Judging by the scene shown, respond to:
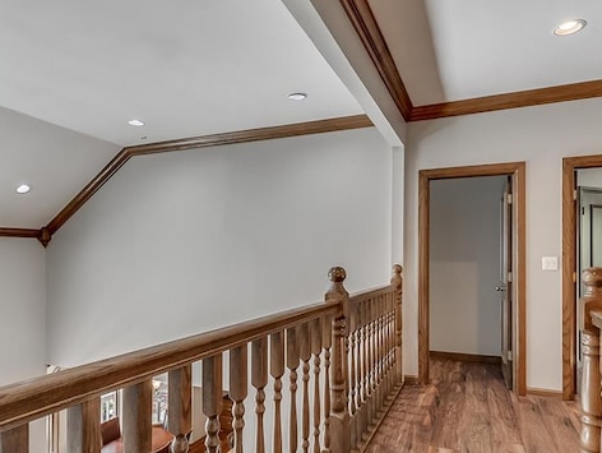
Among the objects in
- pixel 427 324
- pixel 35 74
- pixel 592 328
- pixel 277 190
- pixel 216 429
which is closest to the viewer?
pixel 216 429

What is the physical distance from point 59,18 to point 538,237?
12.0ft

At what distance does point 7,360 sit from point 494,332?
607 centimetres

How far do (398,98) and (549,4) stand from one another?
1.24 metres

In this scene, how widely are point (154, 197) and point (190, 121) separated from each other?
4.17 ft

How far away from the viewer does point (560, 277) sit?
3400 millimetres

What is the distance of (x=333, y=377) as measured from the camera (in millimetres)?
2151

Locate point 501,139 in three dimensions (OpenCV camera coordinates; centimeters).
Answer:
(167, -72, 361)

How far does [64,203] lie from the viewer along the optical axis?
557cm

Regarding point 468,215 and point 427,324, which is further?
point 468,215

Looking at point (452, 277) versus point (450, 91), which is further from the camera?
point (452, 277)

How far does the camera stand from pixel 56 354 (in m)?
5.93

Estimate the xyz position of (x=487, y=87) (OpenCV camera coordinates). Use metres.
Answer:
(1.45, -1.08, 3.40)

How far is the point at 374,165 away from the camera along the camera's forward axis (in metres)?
4.06

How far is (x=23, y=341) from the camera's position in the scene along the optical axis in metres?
5.69

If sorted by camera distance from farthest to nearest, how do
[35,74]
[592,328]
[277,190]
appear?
[277,190] > [35,74] > [592,328]

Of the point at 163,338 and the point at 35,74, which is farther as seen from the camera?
the point at 163,338

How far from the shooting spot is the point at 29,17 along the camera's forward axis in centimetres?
244

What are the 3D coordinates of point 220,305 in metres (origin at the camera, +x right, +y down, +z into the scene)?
(-0.90, 0.88, 4.74)

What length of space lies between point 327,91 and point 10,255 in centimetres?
472

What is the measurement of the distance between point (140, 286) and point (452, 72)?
13.6 ft

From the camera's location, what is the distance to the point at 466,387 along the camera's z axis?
3.73 m

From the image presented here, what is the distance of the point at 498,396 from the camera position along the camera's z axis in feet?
11.3
